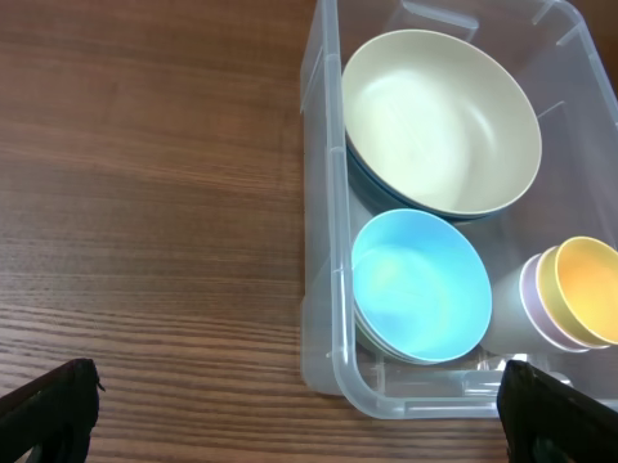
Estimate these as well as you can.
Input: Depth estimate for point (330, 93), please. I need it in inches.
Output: 11.3
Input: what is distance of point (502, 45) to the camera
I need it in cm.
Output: 45.4
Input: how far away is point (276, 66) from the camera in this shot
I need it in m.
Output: 0.458
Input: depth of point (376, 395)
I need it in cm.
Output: 23.4
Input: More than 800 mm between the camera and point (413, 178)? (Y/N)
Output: N
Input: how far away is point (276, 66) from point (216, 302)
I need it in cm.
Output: 27.2
